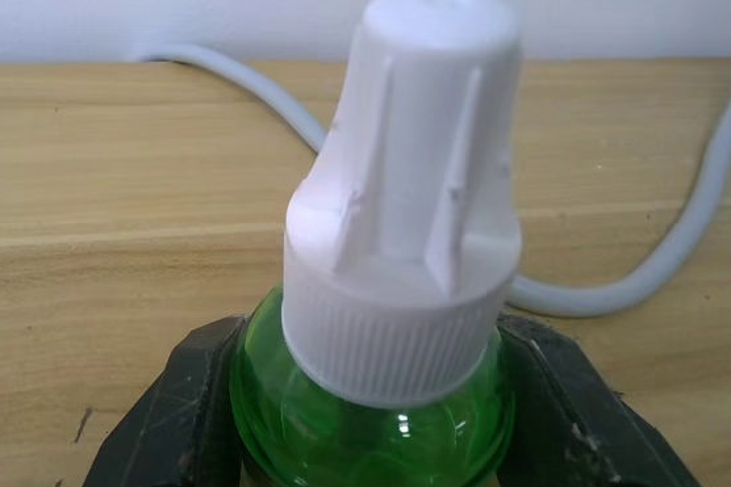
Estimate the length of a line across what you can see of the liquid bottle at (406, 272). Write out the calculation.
Physical span ≈ 2.6 cm
Endpoints: (284, 268), (512, 277)
Span in pixels = √((512 − 284)² + (277 − 268)²) = 228 px
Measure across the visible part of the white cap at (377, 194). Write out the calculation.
Physical span ≈ 2.5 cm
Endpoints: (294, 193), (510, 198)
Span in pixels = √((510 − 294)² + (198 − 193)²) = 216 px
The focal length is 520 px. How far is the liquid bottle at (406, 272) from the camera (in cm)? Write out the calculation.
Depth = focal length × physical span / span in pixels = 520 × 2.6 / 228 = 5.9 cm
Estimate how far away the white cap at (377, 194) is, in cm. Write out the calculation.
Depth = focal length × physical span / span in pixels = 520 × 2.5 / 216 = 6.0 cm
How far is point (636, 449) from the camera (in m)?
0.061
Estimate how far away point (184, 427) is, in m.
0.063
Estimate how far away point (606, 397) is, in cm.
6.6
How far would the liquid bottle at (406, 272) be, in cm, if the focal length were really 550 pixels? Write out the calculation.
Depth = focal length × physical span / span in pixels = 550 × 2.6 / 228 = 6.3 cm
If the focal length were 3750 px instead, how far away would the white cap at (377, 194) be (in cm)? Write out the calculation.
Depth = focal length × physical span / span in pixels = 3750 × 2.5 / 216 = 43.4 cm
